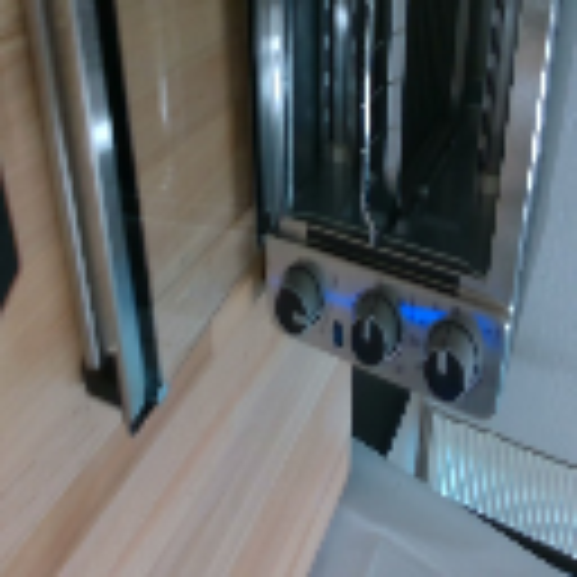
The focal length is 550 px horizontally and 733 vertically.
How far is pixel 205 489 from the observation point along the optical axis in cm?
48.6

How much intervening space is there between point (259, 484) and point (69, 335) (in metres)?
0.308

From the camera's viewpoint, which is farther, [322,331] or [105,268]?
[322,331]

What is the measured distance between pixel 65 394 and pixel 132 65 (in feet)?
0.486

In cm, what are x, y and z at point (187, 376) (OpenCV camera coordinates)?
(-8.0, 5.2, 43.6)

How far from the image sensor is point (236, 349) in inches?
19.72

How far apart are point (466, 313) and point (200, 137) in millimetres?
209

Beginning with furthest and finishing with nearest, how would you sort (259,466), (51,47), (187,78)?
1. (259,466)
2. (187,78)
3. (51,47)

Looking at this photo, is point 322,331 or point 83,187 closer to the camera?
point 83,187

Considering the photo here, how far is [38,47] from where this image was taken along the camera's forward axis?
26.4 cm

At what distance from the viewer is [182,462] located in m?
0.448

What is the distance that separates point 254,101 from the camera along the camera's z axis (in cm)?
42.8

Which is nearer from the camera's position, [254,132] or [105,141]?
[105,141]

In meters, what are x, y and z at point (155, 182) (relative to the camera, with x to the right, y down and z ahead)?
(-0.086, -0.050, 0.357)

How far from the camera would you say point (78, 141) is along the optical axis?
0.907 ft

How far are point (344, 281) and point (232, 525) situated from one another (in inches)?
8.86

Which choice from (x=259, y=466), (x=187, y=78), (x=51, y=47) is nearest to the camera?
(x=51, y=47)

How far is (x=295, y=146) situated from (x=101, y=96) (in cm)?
21.7

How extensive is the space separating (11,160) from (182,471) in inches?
9.46

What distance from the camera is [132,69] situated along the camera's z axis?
324mm

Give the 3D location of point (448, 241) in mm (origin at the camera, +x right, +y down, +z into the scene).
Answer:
(120, -26, 420)

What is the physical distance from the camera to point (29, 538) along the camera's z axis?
0.318m

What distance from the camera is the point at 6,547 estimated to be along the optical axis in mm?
304
